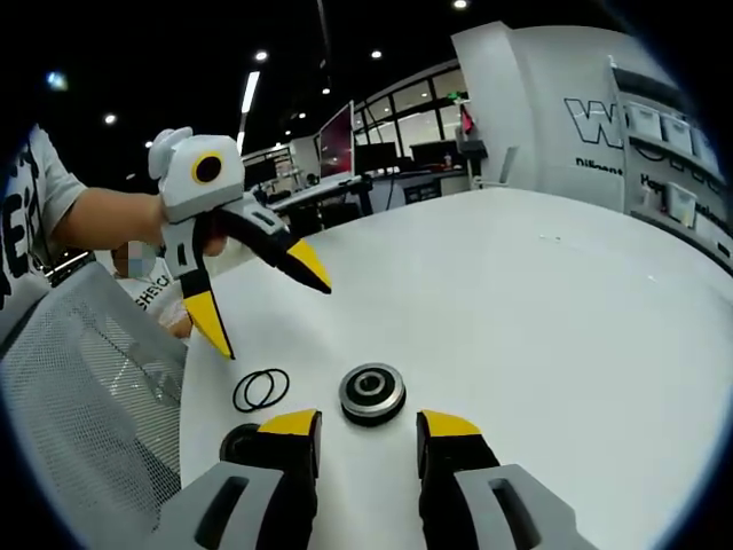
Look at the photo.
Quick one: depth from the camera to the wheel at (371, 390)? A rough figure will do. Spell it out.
one hundred forty-four millimetres
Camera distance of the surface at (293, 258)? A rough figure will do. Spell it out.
one hundred eighty-four millimetres
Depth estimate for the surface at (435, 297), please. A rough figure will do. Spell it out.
two hundred fifty-five millimetres
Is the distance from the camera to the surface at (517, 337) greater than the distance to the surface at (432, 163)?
no
